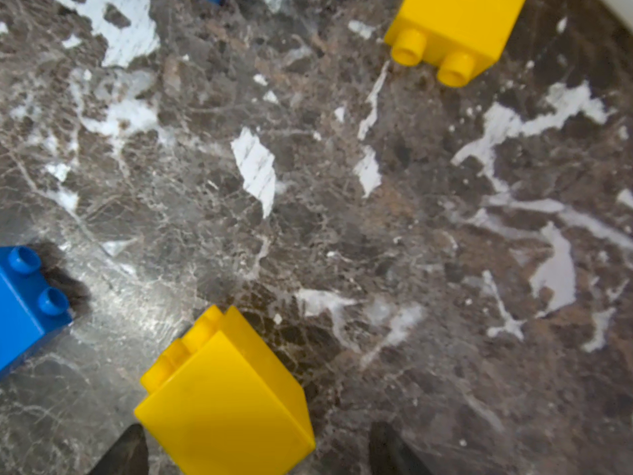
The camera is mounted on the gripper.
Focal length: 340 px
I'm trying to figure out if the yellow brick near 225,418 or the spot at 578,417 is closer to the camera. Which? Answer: yellow brick near 225,418
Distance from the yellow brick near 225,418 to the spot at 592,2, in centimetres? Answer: 16.6
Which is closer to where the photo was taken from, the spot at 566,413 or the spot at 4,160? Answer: spot at 4,160
